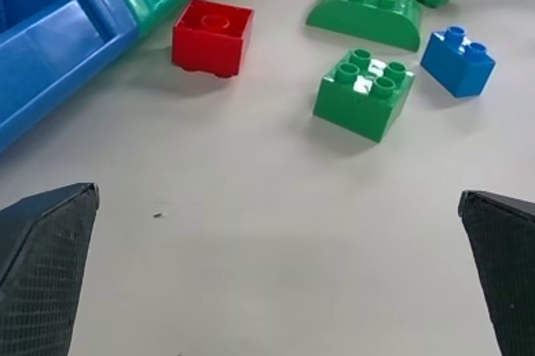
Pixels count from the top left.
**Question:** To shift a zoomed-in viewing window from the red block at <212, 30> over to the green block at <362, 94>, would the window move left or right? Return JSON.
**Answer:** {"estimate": "right"}

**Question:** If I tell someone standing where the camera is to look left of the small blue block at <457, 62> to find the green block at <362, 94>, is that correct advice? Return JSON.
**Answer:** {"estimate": "yes"}

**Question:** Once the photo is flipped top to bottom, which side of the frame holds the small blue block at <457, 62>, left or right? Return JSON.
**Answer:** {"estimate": "right"}

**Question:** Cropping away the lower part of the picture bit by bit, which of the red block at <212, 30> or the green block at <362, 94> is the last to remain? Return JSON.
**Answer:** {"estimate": "the red block"}

